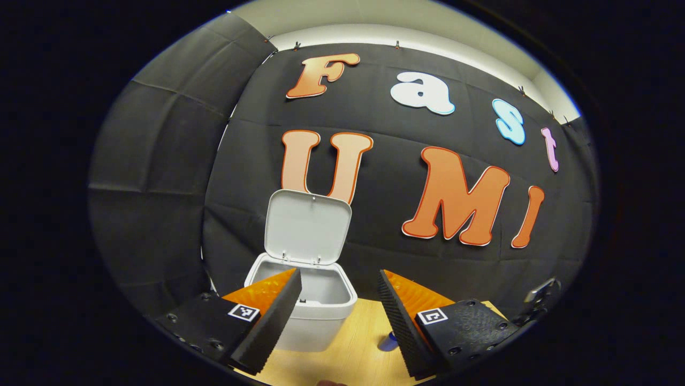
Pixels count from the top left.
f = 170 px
Along the camera's viewing axis, the white desktop bin at 316,316 is two hundred fifty-five millimetres out.
Measured in 3D, the distance from the white desktop bin at 316,316 to the point at 264,89 is one thousand nine millimetres.
The straight-line distance between the point at 352,209 and the point at 481,142 is five hundred sixty-one millimetres.
The point at 264,89 has a depth from the camera of six hundred thirty-three millimetres.
Along the camera's viewing axis, the point at 481,142 is four hundred forty-three millimetres out.
